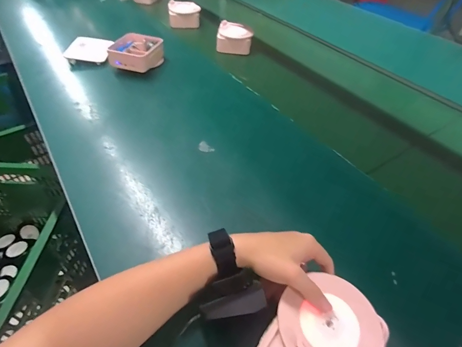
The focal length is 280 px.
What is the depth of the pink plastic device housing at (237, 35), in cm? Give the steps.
Endpoints: (216, 35), (251, 42)
True size ~ 10.6 cm
Apparent size = sqrt((251 - 216)**2 + (42 - 35)**2) = 36 px
Distance from the camera = focal length * true size / apparent size = 280 * 10.6 / 36 = 82.4 cm
